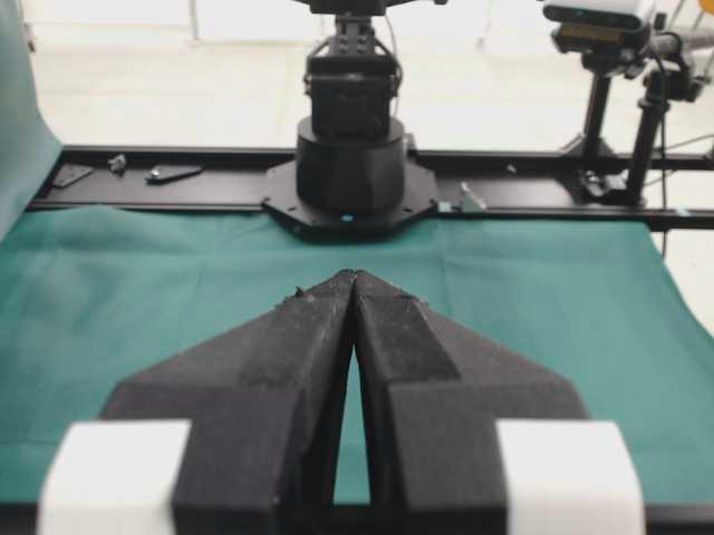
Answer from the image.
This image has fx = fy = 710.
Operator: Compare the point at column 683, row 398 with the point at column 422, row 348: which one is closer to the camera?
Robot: point at column 422, row 348
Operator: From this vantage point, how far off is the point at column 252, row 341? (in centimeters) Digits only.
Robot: 7.6
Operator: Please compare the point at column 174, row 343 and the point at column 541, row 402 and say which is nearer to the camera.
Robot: point at column 541, row 402
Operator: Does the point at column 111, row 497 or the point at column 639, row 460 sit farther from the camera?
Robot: point at column 639, row 460
